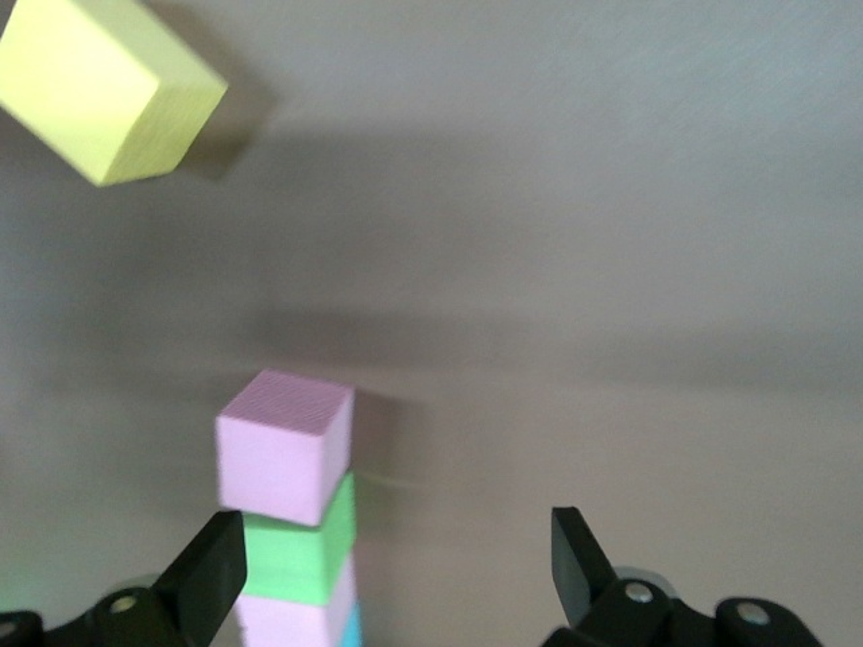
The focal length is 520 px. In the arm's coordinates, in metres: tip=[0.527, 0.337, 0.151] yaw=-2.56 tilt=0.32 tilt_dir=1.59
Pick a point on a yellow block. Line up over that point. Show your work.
Yellow block: pixel (97, 77)
Where the gripper would land: (459, 329)
Offset right in the picture ≈ -0.146 m
Offset up in the picture ≈ 0.133 m
Picture right, in the arm's axes = (cos(yaw), sin(yaw)) = (cos(-2.56), sin(-2.56)) = (-0.836, -0.549)
Picture up, in the arm's axes = (-sin(yaw), cos(yaw)) = (0.549, -0.836)
Move = offset right × picture right + offset up × picture up = -0.146 × (-0.836, -0.549) + 0.133 × (0.549, -0.836) = (0.195, -0.031) m
Goal = tip + move = (0.527, 0.337) + (0.195, -0.031) = (0.722, 0.306) m
Length of the move = √(0.195² + (-0.031)²) = 0.197 m
Lined up before moving (within 0.02 m)? 0.197 ≥ 0.02, so no
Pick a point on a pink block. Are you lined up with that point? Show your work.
Pink block: pixel (283, 434)
Where the gripper would land: (459, 329)
Offset right in the picture ≈ -0.084 m
Offset up in the picture ≈ -0.039 m
Picture right, in the arm's axes = (cos(yaw), sin(yaw)) = (cos(-2.56), sin(-2.56)) = (-0.836, -0.549)
Picture up, in the arm's axes = (-sin(yaw), cos(yaw)) = (0.549, -0.836)
Move = offset right × picture right + offset up × picture up = -0.084 × (-0.836, -0.549) + (-0.039) × (0.549, -0.836) = (0.049, 0.079) m
Goal = tip + move = (0.527, 0.337) + (0.049, 0.079) = (0.576, 0.416) m
Length of the move = √(0.049² + 0.079²) = 0.093 m
Lined up (within 0.02 m)? 0.093 ≥ 0.02, so no
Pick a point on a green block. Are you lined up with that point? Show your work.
Green block: pixel (294, 560)
Where the gripper would land: (459, 329)
Offset right in the picture ≈ -0.085 m
Offset up in the picture ≈ -0.120 m
Picture right, in the arm's axes = (cos(yaw), sin(yaw)) = (cos(-2.56), sin(-2.56)) = (-0.836, -0.549)
Picture up, in the arm's axes = (-sin(yaw), cos(yaw)) = (0.549, -0.836)
Move = offset right × picture right + offset up × picture up = -0.085 × (-0.836, -0.549) + (-0.120) × (0.549, -0.836) = (0.005, 0.147) m
Goal = tip + move = (0.527, 0.337) + (0.005, 0.147) = (0.532, 0.484) m
Length of the move = √(0.005² + 0.147²) = 0.147 m
Lined up (within 0.02 m)? 0.147 ≥ 0.02, so no
